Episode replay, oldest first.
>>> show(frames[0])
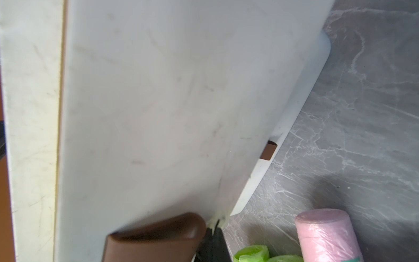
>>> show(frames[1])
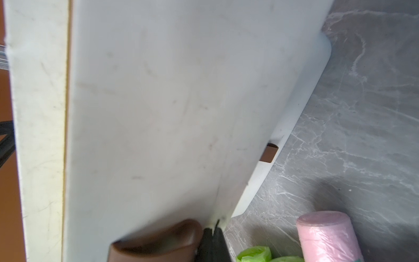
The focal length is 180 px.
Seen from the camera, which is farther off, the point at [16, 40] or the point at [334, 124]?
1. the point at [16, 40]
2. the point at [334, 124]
2
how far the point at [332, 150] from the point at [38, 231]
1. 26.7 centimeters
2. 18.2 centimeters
1
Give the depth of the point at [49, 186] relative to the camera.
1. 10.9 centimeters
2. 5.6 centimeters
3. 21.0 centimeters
1
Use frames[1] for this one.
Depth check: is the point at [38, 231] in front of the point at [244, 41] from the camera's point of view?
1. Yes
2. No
2
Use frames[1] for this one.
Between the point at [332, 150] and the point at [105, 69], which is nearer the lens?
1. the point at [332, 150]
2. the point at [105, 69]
2
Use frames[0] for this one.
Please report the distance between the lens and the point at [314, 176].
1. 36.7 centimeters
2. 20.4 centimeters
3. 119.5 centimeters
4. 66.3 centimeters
2
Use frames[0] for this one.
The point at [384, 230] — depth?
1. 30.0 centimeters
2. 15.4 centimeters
2
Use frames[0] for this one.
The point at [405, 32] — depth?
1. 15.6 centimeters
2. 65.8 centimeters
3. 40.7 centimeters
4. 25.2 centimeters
1
